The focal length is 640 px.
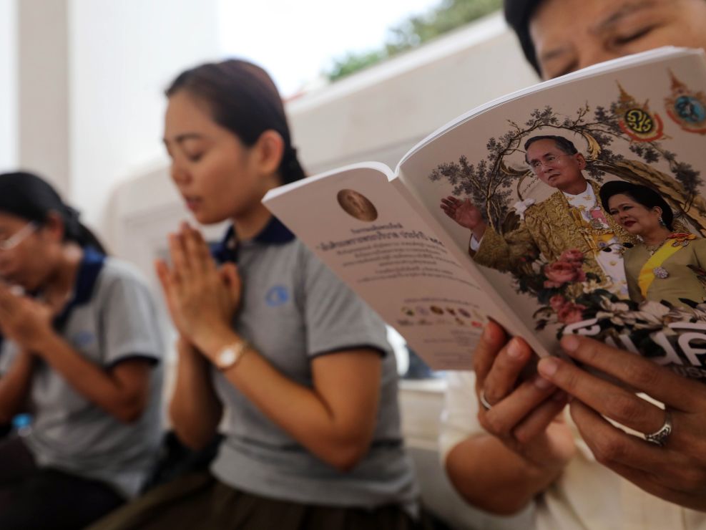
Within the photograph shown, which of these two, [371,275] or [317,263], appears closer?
[371,275]

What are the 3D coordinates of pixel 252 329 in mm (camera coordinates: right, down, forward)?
(-154, 99, 969)

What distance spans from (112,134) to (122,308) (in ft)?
3.51

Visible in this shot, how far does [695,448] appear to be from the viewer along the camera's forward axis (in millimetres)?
529

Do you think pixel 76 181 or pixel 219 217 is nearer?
pixel 219 217

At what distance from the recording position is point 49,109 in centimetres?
218

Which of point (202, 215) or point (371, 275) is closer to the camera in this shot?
point (371, 275)

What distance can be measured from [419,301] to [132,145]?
1.87 m

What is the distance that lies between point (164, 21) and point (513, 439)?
6.61 ft

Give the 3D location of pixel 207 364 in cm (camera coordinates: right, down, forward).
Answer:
(-25, 17, 109)

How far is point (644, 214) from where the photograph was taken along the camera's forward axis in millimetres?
450

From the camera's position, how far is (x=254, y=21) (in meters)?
1.85

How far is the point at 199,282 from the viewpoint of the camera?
0.97 metres

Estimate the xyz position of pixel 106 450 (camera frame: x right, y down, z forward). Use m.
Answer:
(-0.53, 0.40, 1.36)

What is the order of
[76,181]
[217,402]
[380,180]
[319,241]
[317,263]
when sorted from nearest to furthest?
[380,180]
[319,241]
[317,263]
[217,402]
[76,181]

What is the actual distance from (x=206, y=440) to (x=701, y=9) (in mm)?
993

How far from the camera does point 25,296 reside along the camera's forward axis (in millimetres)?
1452

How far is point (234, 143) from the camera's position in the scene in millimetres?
907

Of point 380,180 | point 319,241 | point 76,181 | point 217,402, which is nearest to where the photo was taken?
point 380,180

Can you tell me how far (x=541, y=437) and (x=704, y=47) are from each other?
0.43m

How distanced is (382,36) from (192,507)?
3.62ft

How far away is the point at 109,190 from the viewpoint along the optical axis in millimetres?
2154

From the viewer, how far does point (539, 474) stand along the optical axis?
28.8 inches
